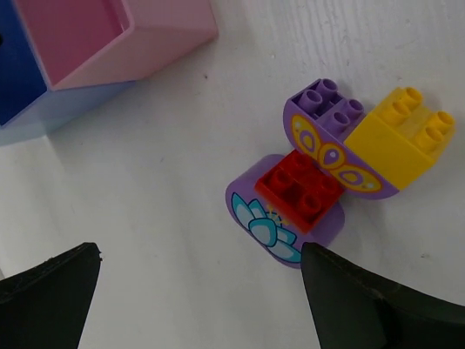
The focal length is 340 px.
1. Please check if the fingers are aligned to the yellow brick within 2 inches. Answer yes or no.
no
2. Please check if the fingers are aligned to the pink tray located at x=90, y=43 within 1.5 inches. Answer yes or no.
no
3. How far forward must the end effector still travel before its fingertips draw even with the pink tray? Round it. Write numbers in words.
five inches
